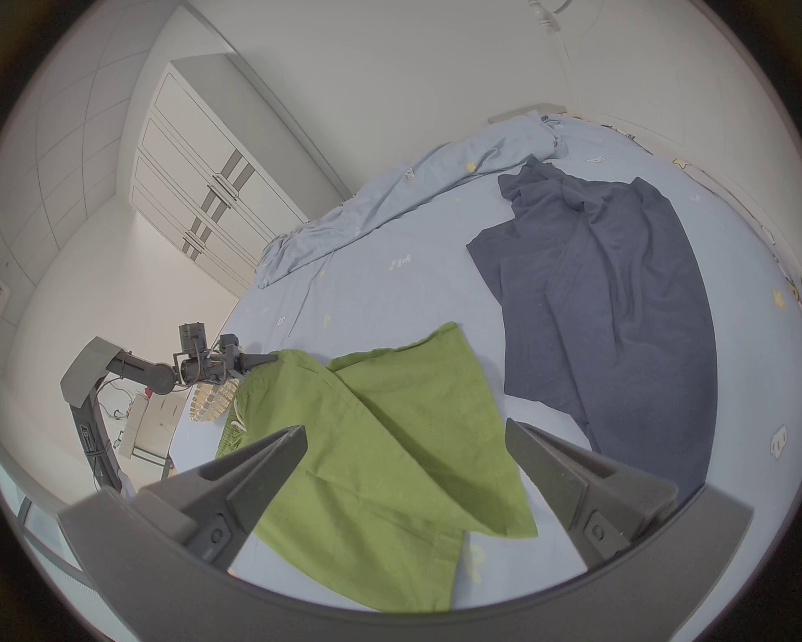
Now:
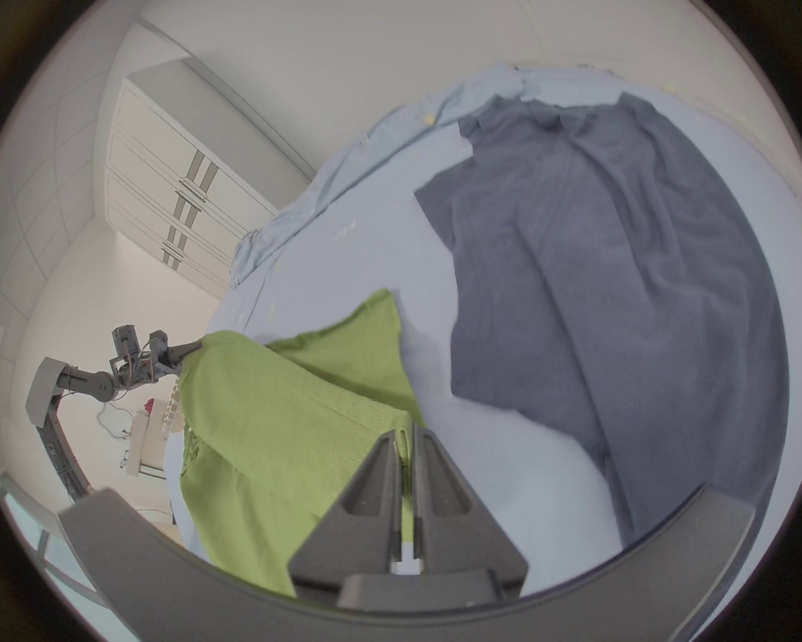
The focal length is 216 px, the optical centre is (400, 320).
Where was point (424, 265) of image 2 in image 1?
[480, 308]
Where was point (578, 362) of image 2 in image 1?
[573, 378]
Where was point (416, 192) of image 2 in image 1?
[467, 245]
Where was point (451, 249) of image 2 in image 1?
[499, 301]
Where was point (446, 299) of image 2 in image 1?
[497, 335]
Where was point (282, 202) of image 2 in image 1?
[312, 211]
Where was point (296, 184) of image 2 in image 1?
[325, 195]
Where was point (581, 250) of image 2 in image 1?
[581, 317]
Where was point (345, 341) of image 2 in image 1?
[424, 356]
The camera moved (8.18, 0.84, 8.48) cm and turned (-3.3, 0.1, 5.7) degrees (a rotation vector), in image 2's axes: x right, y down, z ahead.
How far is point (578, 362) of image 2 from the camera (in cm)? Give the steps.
Same point in image 1: (573, 378)
Lens distortion: too large to triangulate
Estimated depth ≈ 8.2 cm
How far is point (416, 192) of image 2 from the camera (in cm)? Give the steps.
Same point in image 1: (467, 245)
Lens distortion: too large to triangulate
Estimated depth ≈ 26.7 cm
